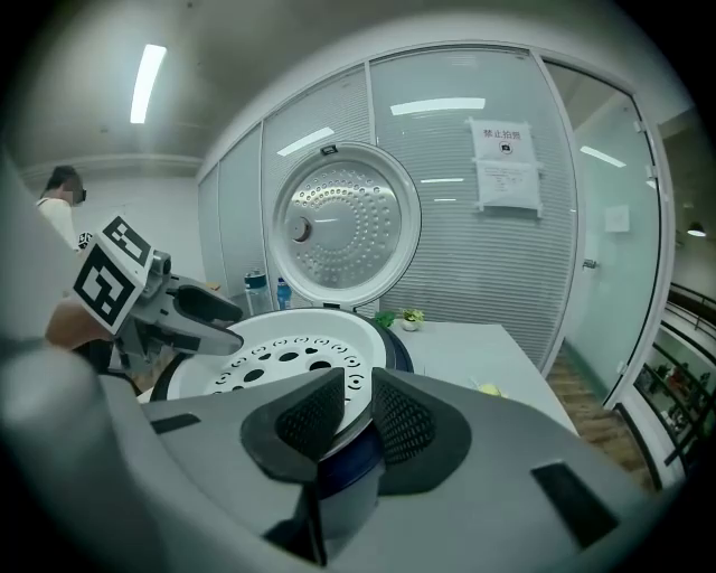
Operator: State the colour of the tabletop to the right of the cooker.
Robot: The tabletop is white.
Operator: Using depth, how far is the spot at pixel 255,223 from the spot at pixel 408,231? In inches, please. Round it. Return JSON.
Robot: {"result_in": 66}
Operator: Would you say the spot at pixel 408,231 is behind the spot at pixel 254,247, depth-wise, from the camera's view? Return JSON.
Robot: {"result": false}
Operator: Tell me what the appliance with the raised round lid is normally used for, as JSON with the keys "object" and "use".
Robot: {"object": "rice cooker", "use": "cooking rice and steaming food"}
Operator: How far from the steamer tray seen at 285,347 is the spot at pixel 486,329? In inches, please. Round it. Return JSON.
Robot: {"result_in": 27}
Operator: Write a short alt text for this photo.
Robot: A fisheye view past gripper jaws shows an open rice cooker with a white steamer tray on a table in a glass-walled office.
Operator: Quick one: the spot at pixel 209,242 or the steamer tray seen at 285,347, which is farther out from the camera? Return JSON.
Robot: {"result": "spot at pixel 209,242"}
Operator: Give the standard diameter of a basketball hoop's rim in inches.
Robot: 18 inches
